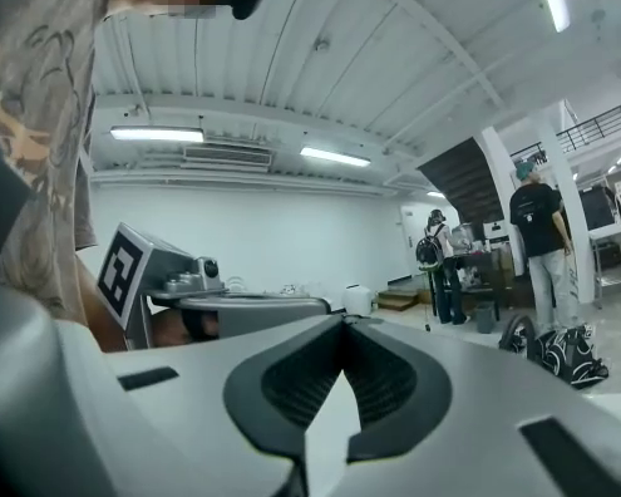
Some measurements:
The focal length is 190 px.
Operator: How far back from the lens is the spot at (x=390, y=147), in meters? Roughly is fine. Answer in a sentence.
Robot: The camera sees the spot at (x=390, y=147) at a depth of 2.3 metres.
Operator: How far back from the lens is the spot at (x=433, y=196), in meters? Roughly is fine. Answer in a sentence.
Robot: The camera sees the spot at (x=433, y=196) at a depth of 4.9 metres.
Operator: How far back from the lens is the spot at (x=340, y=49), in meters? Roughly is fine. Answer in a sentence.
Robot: The camera sees the spot at (x=340, y=49) at a depth of 1.1 metres.
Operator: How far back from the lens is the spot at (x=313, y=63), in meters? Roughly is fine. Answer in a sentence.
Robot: The camera sees the spot at (x=313, y=63) at a depth of 1.3 metres.
